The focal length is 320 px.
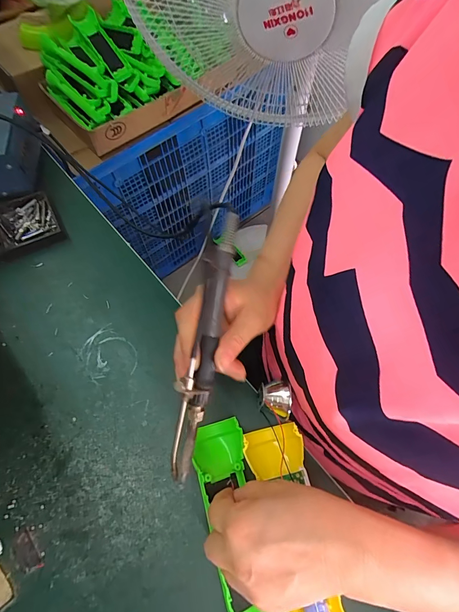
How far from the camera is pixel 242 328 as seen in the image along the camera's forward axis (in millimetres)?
252

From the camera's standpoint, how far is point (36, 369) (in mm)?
333

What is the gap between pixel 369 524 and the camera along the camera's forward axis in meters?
0.195

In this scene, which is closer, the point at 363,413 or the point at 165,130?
the point at 363,413

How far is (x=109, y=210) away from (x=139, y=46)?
1.145 ft

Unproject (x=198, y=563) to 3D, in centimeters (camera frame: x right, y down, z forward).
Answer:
(-2.6, 21.6, 27.0)

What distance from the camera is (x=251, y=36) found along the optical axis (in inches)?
14.29

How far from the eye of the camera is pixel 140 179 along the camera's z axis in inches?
31.19

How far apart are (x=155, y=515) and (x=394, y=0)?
1.452ft

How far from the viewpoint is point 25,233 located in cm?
39.0

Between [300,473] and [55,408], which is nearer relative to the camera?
[300,473]

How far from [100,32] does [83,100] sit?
0.482 ft

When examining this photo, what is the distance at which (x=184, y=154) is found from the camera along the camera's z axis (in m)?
0.836

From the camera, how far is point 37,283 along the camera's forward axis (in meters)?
0.373

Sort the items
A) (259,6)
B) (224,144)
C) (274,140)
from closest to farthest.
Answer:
(259,6), (224,144), (274,140)

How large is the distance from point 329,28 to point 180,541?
523 mm

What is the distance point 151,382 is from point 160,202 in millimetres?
682

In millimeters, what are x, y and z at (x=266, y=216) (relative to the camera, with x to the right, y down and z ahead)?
(152, -362, 1309)

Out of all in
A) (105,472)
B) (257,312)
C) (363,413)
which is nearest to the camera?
(363,413)

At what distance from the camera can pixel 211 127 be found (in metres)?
0.835

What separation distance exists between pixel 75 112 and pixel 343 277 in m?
0.712

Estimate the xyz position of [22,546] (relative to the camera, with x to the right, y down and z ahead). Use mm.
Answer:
(-173, 200, 268)

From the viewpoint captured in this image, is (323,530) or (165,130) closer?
(323,530)
